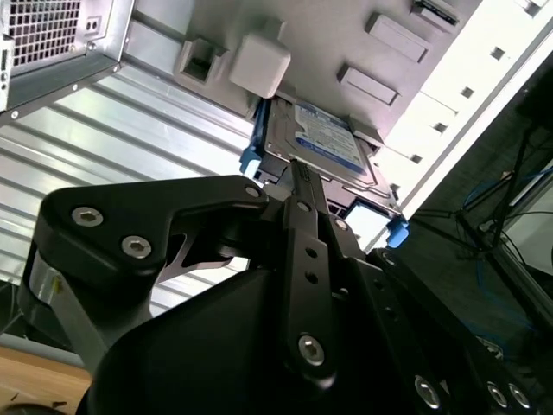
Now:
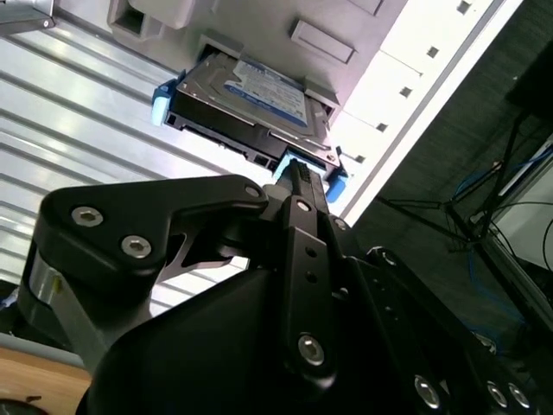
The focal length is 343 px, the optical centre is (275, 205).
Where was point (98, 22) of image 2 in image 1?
[161, 66]
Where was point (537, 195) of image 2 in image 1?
[546, 205]
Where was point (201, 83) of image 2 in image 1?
[280, 140]
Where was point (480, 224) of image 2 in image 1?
[490, 232]
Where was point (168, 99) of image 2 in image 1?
[260, 161]
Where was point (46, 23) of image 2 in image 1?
[115, 69]
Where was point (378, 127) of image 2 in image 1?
[412, 158]
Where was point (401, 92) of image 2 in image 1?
[435, 128]
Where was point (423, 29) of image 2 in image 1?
[460, 73]
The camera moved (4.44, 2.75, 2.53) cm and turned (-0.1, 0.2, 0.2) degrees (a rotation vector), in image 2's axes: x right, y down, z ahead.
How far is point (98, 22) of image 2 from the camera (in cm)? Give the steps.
In image 1: (161, 66)
Lens distortion: small
Without the rotation = (161, 66) rotated by (0.1, -0.2, -0.2) degrees = (159, 66)
Shift in x = 159 - 98 = 61 px
Pixels from centre = 159 - 275 = -116 px
Depth = (focal length * move right - pixels from centre * move ahead) / shift = (343 * 4.44 - (-116) * 2.53) / 61 = (1522.92 - (-293.48)) / 61 = 1816.4 / 61 = 29.8 cm
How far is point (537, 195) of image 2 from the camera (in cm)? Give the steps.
In image 1: (546, 205)
Lens distortion: small
Without the rotation = (546, 205) rotated by (0.1, -0.2, -0.2) degrees = (544, 203)
Shift in y = 203 - 195 = 8 px, too small to triangulate
Depth: about 116.4 cm
